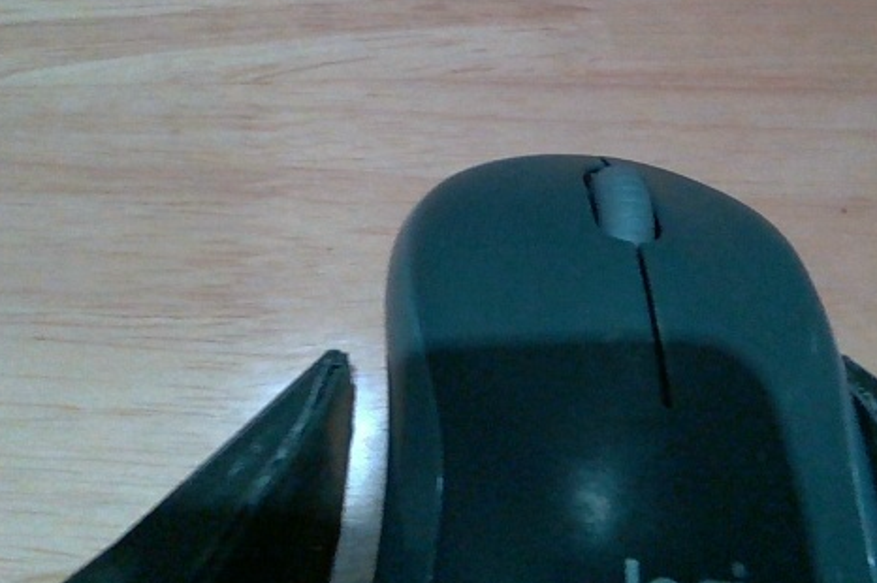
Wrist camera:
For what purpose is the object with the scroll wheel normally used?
Controlling a computer's on-screen pointer.
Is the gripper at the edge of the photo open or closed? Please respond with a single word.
Open
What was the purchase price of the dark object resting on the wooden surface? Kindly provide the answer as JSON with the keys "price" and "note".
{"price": null, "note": "The purchase price cannot be determined from the photo."}
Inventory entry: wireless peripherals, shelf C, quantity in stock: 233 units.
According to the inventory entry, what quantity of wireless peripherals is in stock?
233 units
